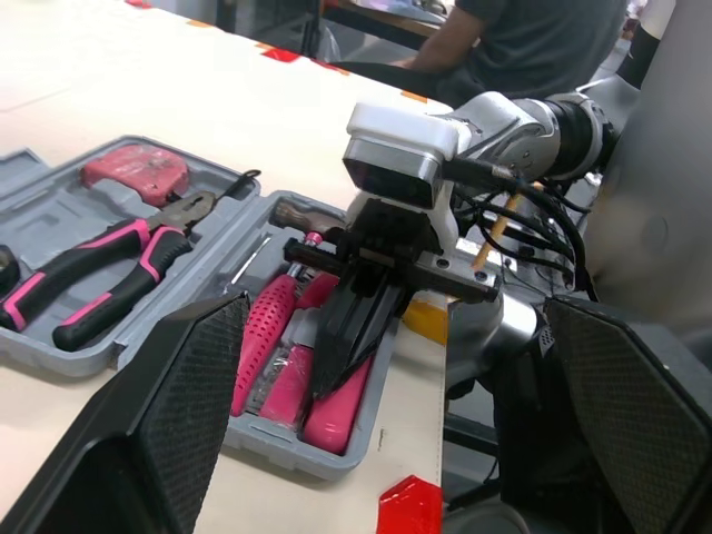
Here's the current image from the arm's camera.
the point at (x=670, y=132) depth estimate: 22.8 cm
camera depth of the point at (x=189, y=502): 6.8 cm
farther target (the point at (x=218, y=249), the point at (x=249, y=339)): the point at (x=218, y=249)
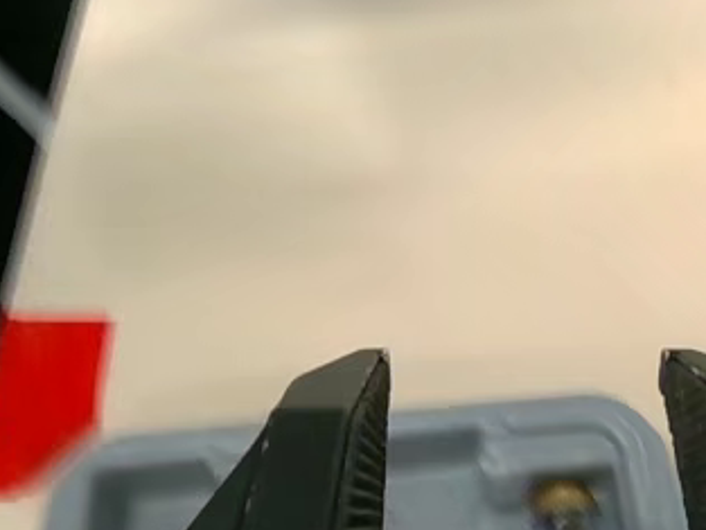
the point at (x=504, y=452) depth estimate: 16.5 cm
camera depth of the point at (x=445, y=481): 17.1 cm
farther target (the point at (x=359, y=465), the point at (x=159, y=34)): the point at (x=159, y=34)
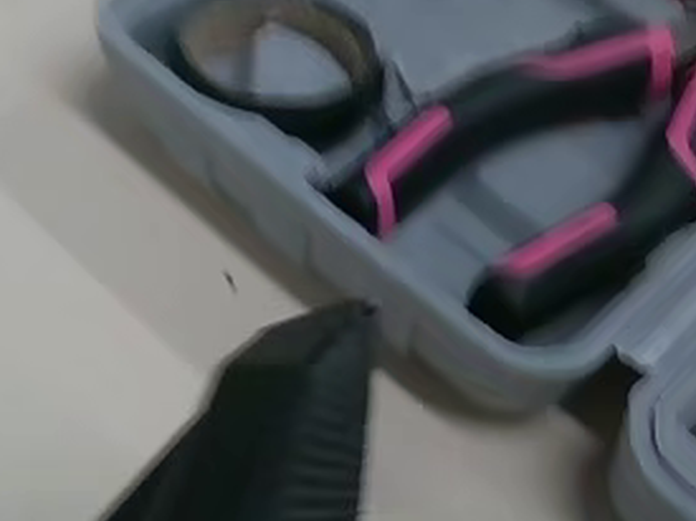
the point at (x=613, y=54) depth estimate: 21.8 cm
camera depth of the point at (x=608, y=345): 16.5 cm
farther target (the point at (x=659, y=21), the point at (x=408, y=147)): the point at (x=659, y=21)
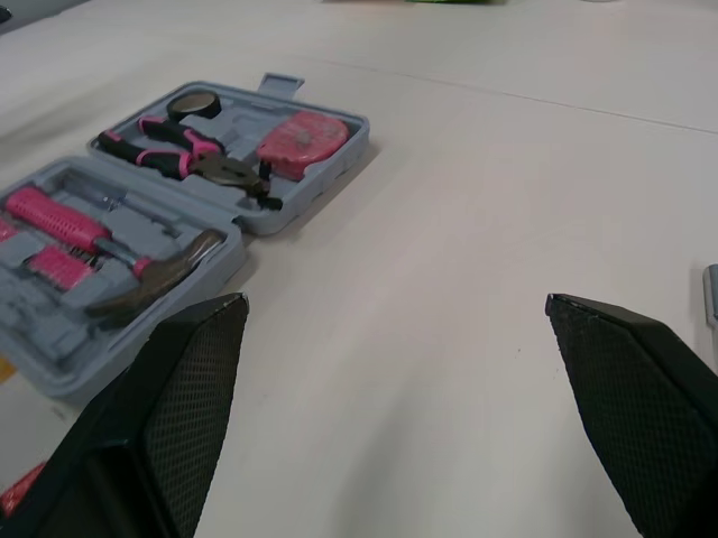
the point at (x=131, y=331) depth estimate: 20.1 cm
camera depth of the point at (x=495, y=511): 14.5 cm
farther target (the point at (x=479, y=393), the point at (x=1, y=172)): the point at (x=1, y=172)
